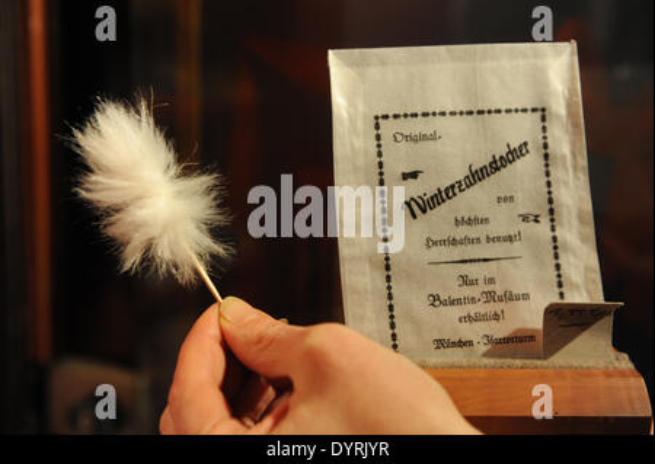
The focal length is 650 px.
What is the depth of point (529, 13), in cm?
27.6
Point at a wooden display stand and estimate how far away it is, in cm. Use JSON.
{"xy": [571, 400], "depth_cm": 23.3}
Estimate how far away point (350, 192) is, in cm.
24.4
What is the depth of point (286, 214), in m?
0.304
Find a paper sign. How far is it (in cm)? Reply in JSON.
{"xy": [466, 195], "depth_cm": 24.4}
